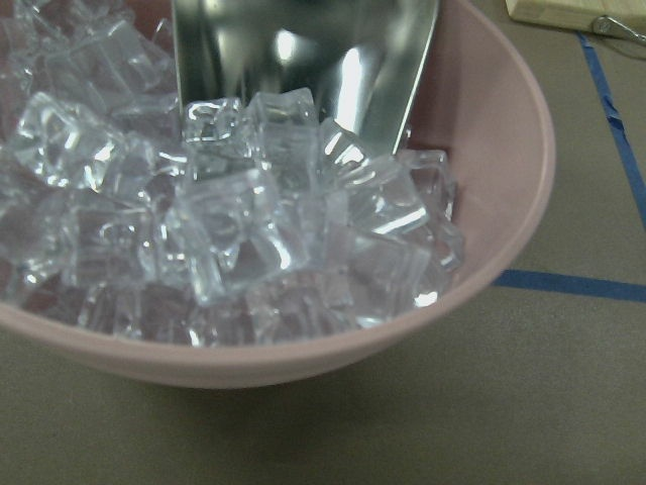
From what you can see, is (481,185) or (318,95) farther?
(318,95)

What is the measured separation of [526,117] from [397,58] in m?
0.07

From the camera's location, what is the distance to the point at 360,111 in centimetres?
20.0

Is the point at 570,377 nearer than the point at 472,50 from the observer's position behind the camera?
No

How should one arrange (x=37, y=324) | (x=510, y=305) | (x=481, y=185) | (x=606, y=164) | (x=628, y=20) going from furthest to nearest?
(x=628, y=20) > (x=606, y=164) > (x=510, y=305) > (x=481, y=185) > (x=37, y=324)

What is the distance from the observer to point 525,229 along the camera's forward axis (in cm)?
12.4

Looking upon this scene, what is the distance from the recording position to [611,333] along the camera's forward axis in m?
0.23

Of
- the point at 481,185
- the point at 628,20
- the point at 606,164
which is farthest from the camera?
the point at 628,20

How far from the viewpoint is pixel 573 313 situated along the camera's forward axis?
0.760ft

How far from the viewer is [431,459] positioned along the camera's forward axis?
18.9cm

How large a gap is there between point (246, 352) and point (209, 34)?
0.497 feet

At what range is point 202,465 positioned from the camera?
17.6 centimetres

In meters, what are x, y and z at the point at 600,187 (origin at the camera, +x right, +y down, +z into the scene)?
(0.164, -0.034, 0.278)

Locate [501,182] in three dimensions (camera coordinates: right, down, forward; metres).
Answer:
(0.062, -0.022, 0.164)

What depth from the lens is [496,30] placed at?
6.82 inches

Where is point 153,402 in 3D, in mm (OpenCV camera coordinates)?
(-66, 62, 184)

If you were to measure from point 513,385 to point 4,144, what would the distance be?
0.22 metres

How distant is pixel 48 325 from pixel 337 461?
5.25 inches

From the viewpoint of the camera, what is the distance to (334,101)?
20.1cm

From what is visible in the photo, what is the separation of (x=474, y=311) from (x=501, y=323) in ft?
0.04

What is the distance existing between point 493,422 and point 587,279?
0.10m

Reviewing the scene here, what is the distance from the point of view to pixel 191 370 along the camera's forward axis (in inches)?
3.60

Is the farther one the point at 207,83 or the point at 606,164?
the point at 606,164
